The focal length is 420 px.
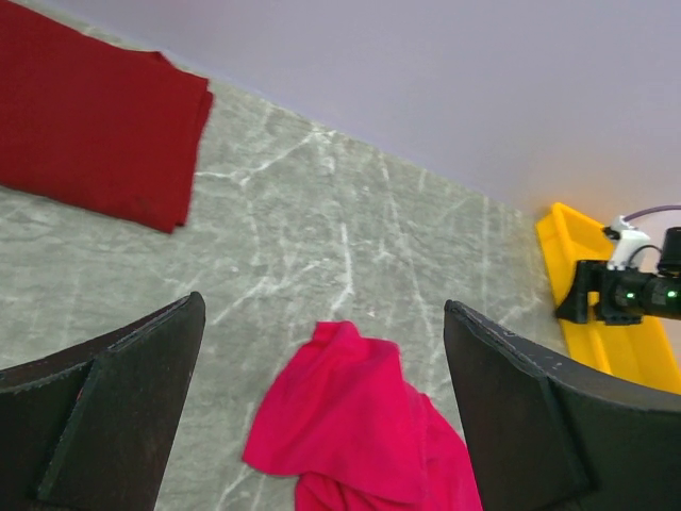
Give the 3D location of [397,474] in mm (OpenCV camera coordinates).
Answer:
(51, 188, 361)

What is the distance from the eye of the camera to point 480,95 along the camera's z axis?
1.954 ft

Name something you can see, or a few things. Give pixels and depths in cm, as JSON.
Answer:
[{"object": "bright crimson crumpled cloth shirt", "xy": [362, 437], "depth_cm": 37.2}, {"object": "yellow plastic tray", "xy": [638, 357], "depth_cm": 79.6}, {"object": "dark red folded cloth shirt", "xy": [96, 117], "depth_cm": 41.5}]

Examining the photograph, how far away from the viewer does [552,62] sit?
55.0cm

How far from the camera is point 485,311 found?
63.5 cm

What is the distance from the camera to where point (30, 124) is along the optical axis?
1.239ft

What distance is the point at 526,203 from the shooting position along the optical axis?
0.812 meters

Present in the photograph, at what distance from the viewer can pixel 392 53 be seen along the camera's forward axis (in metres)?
0.539

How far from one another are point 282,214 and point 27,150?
0.259 m

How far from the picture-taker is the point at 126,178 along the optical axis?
40.6 centimetres

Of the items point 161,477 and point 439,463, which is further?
point 439,463

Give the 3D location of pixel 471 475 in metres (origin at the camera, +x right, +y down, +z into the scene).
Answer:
(0.155, 0.253, 0.481)

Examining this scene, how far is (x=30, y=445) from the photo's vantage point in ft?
0.222

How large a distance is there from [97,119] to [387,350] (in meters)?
0.372

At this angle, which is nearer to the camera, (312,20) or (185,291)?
(185,291)

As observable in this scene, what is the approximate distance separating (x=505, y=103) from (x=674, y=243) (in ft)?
0.968

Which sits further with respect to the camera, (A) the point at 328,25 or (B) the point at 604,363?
(B) the point at 604,363

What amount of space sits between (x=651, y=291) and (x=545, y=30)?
37.2cm
